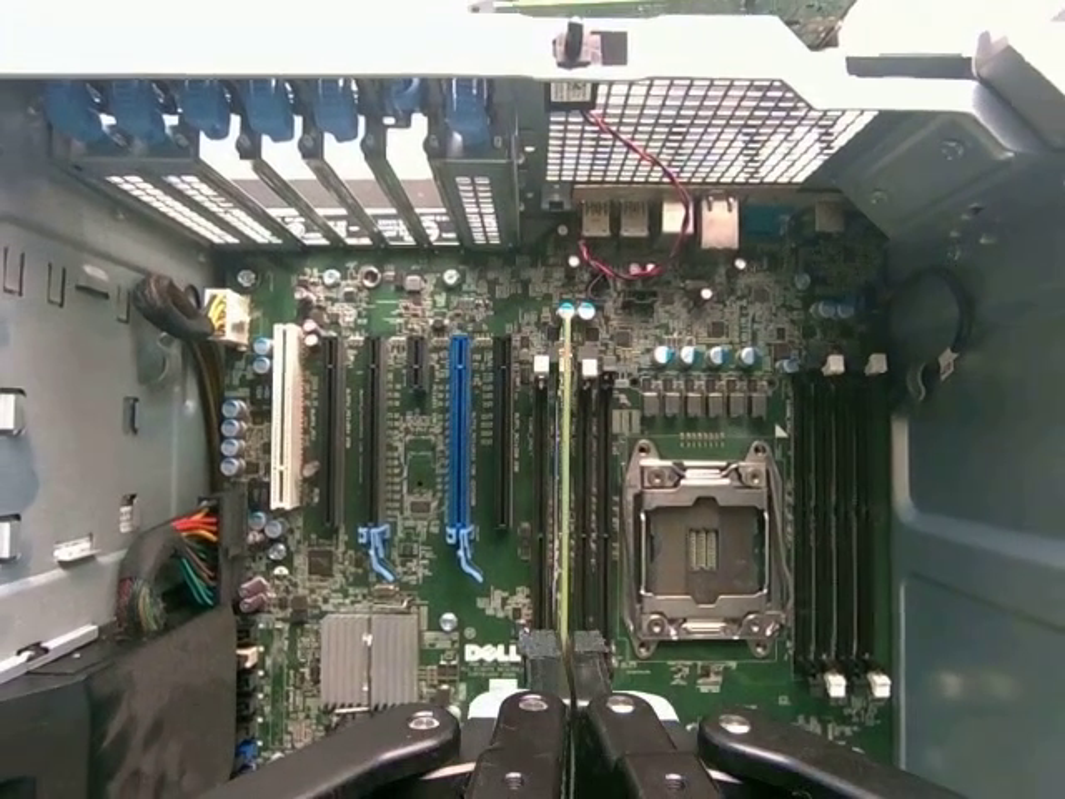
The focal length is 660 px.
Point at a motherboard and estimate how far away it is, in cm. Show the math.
Pixel: (486, 448)
Edge pixels: (250, 491), (886, 482)
Size in the image = √((886 - 250)² + (491 - 482)²) = 636 px
Physical size ≈ 30.7 cm
Depth = focal length · physical size / size in the image = 660 · 30.7 / 636 = 31.9 cm
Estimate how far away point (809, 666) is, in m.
0.306
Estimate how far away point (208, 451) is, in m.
0.318
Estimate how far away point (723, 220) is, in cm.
29.1
